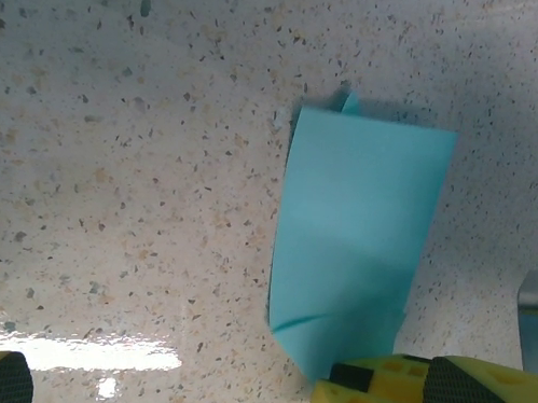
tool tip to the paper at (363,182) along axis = 4.8 in
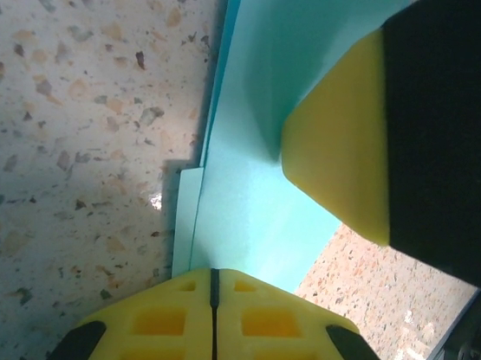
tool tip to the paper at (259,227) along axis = 0.6 in
